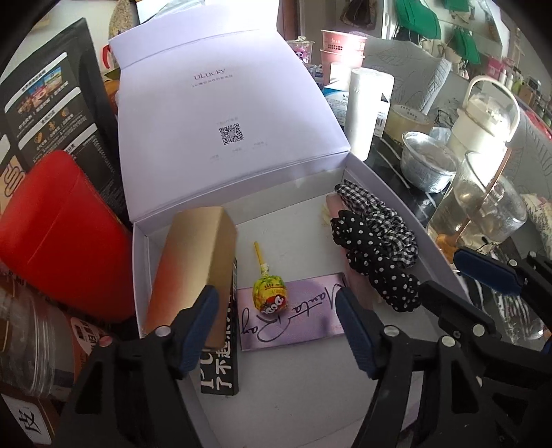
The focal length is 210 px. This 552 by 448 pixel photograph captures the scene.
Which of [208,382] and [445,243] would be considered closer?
[208,382]

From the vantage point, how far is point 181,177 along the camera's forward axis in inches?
6.48

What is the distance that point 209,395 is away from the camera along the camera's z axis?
0.411ft

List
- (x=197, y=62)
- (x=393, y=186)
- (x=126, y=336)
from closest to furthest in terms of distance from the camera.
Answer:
(x=126, y=336)
(x=197, y=62)
(x=393, y=186)

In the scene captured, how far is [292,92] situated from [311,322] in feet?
0.716

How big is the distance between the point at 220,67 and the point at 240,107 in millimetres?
69

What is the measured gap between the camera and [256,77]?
0.182 m

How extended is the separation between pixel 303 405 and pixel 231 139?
22.9 centimetres

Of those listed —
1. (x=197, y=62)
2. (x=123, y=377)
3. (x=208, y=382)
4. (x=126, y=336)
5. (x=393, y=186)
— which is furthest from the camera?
(x=393, y=186)

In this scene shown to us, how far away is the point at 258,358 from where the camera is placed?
0.472ft

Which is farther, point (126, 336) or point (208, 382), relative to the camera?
point (126, 336)

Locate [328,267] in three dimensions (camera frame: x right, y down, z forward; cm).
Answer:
(4.8, 3.1, 18.5)

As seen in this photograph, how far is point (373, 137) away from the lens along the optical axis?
1.037 ft

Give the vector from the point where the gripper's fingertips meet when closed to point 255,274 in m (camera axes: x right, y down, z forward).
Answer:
(-0.017, 0.002, 0.054)

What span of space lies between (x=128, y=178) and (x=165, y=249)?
8.5 cm

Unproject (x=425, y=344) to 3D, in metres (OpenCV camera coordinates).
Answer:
(0.062, 0.046, 0.062)

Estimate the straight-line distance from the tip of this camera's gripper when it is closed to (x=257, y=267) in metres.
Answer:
0.059

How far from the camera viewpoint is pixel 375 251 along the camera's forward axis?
0.464 feet

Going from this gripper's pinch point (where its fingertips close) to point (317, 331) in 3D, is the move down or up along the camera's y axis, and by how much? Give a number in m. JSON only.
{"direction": "down", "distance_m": 0.037}

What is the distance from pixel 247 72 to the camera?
18.1 cm

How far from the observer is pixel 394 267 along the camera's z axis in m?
0.134

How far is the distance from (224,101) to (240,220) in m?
0.122

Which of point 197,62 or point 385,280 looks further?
point 197,62

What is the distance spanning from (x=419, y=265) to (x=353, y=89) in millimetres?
201

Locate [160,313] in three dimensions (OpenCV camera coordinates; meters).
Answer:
(-0.072, 0.050, 0.112)

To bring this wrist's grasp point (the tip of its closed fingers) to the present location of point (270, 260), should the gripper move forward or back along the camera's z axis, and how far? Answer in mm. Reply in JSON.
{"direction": "forward", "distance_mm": 61}

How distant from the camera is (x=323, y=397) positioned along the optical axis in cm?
12.3
